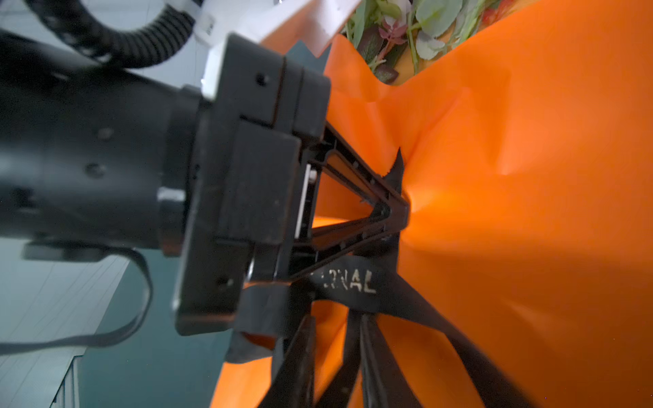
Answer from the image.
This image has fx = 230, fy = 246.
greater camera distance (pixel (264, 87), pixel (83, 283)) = Pixel (83, 283)
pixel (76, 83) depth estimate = 60 mm
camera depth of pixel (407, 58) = 221 mm
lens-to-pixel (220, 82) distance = 63 mm
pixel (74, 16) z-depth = 54 mm
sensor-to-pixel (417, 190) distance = 150 mm
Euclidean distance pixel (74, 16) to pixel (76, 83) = 15 mm
